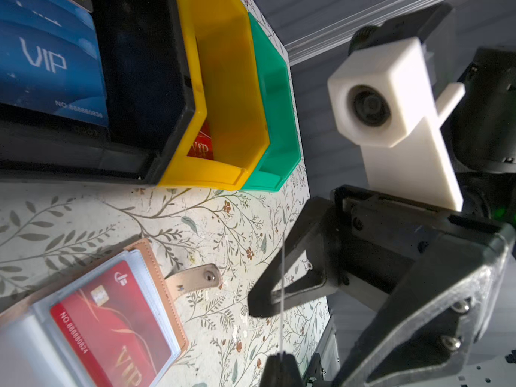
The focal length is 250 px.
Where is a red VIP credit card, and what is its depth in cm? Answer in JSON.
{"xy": [105, 320], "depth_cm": 16.3}
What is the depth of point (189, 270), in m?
0.23
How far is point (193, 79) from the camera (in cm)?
17.0
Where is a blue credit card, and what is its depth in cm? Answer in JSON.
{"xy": [13, 52], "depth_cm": 13.0}
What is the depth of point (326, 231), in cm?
14.9
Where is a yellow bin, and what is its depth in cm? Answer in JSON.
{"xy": [215, 21], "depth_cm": 26.6}
